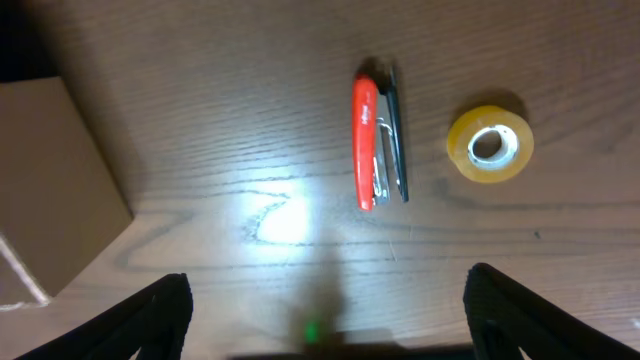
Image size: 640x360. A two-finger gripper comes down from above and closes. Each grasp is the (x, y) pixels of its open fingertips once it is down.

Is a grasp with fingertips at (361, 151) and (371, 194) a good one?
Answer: No

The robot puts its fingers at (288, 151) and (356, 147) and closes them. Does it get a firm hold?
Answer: No

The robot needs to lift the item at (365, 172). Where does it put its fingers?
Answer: [[337, 147], [387, 142]]

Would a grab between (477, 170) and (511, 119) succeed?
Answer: No

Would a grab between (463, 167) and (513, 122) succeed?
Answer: No

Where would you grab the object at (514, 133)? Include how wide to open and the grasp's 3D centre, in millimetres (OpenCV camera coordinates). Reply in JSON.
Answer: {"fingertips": [[450, 180], [525, 102]], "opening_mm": 75, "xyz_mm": [127, -26, 242]}

